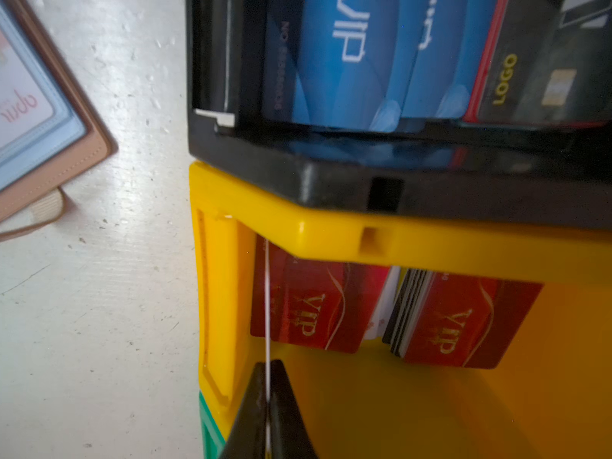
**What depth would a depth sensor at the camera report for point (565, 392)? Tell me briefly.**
Point (565, 392) sits about 13.2 cm away.

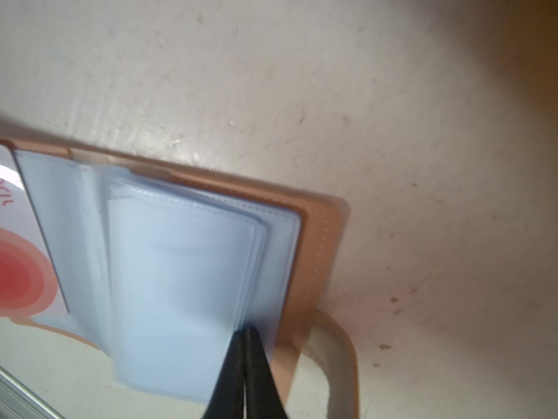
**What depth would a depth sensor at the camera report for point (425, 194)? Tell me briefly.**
Point (425, 194) sits about 7.4 cm away.

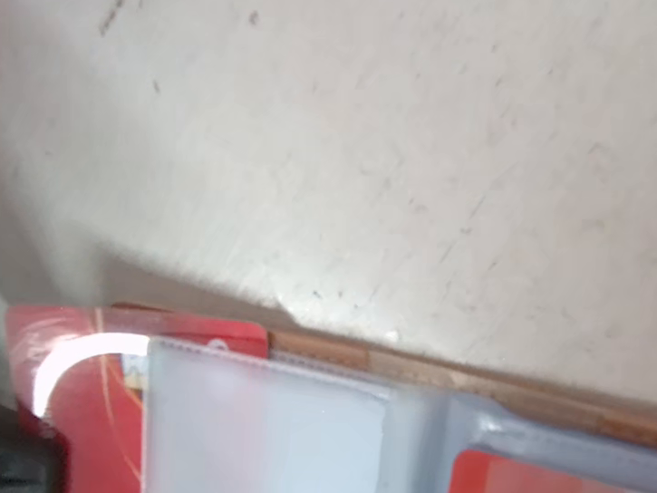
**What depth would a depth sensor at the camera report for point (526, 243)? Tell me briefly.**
Point (526, 243) sits about 10.2 cm away.

